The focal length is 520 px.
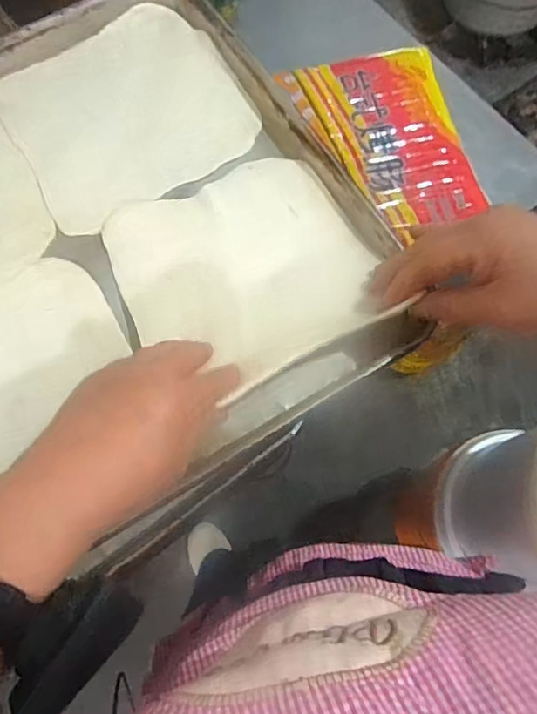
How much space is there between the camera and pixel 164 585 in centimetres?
112.0

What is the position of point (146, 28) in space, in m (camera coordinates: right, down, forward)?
(-0.109, -0.292, 0.459)

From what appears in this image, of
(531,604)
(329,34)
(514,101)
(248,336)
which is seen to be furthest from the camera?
(514,101)

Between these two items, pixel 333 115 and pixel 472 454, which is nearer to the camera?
pixel 333 115

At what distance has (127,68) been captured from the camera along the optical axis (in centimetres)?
45.2

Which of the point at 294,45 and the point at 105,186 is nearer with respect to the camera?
the point at 105,186

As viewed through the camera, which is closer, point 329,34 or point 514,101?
point 329,34

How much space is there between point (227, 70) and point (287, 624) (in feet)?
1.411

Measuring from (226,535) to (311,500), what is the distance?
0.781ft

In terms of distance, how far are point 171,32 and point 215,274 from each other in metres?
0.240

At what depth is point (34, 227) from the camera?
40.0cm

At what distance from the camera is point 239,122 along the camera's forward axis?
44.0 cm

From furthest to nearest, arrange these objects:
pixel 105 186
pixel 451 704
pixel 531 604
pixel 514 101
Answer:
pixel 514 101 > pixel 105 186 > pixel 531 604 > pixel 451 704

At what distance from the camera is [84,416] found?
0.250 metres

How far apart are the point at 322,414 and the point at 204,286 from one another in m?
0.992

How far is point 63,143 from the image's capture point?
1.391 ft

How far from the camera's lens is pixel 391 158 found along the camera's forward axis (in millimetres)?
615

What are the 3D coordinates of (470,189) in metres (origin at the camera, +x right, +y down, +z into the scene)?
(0.223, -0.187, 0.604)

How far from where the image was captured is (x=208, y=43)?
1.505 feet

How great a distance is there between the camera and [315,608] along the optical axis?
0.284m

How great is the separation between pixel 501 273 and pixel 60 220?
319 millimetres

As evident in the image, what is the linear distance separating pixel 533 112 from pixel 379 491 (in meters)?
0.969

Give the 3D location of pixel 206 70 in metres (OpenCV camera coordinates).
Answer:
(-0.056, -0.249, 0.454)
